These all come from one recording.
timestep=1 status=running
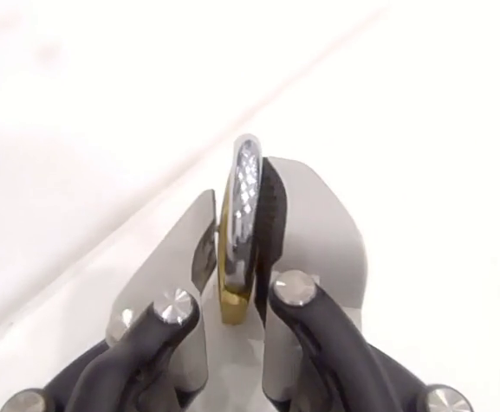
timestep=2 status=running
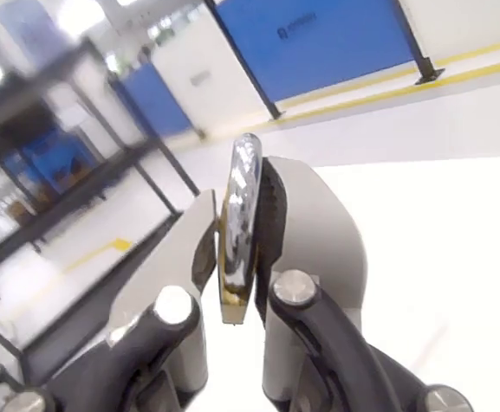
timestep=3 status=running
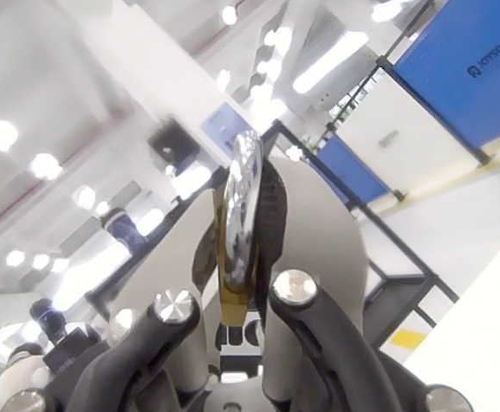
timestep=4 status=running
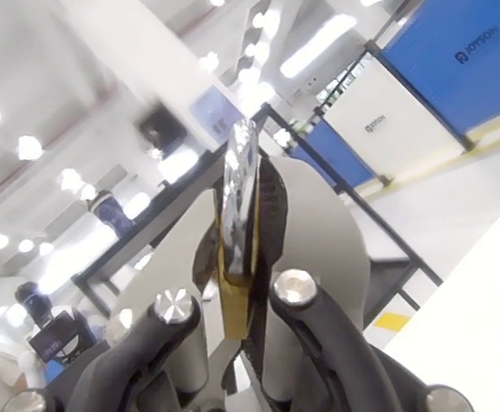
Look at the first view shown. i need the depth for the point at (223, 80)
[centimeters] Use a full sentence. Looking through the camera, the point at (223, 80) is about 18.2 cm away.
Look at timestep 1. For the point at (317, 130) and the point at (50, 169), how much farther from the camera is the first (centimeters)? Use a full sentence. Subtracting the depth of the point at (50, 169) from that of the point at (317, 130) gives 2.4 cm.
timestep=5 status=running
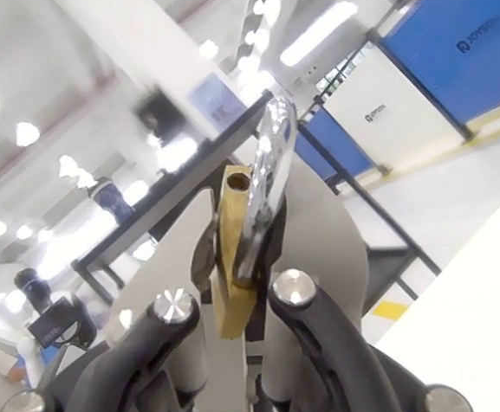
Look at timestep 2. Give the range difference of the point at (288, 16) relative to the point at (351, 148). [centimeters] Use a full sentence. Relative to the point at (351, 148), the point at (288, 16) is further back by 40.5 cm.
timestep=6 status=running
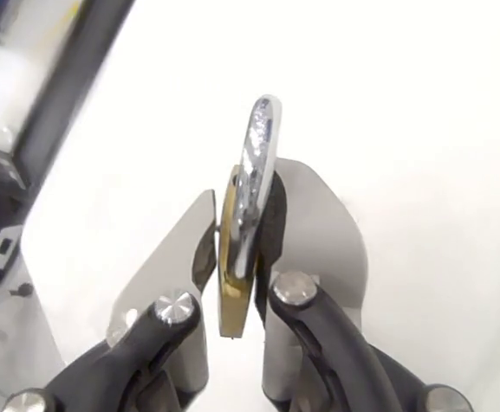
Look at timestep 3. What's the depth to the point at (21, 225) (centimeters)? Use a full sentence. Judging by eye, the point at (21, 225) is 584.0 cm from the camera.
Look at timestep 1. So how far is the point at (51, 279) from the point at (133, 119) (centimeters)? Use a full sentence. The point at (133, 119) lies at a distance from the point at (51, 279) of about 7.0 cm.
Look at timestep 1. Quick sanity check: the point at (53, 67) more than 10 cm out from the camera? yes
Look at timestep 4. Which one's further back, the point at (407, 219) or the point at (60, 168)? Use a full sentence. Comparing how far the point at (407, 219) and the point at (60, 168) are from the camera, the farther is the point at (60, 168).
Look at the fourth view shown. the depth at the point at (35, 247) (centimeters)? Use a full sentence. Seen from the camera, the point at (35, 247) lies at a depth of 666.3 cm.
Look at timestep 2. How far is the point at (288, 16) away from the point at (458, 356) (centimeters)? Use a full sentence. The distance from the point at (288, 16) to the point at (458, 356) is 269.8 cm.
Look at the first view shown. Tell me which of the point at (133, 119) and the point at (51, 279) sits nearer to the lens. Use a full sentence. When the point at (133, 119) and the point at (51, 279) are compared by distance to the camera, the closer is the point at (51, 279).
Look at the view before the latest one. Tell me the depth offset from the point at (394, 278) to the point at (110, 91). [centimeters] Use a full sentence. How much farther the point at (110, 91) is than the point at (394, 278) from the camera: 456.2 cm.
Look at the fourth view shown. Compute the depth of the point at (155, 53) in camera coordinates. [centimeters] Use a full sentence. The distance between the lens and the point at (155, 53) is 372.8 cm.
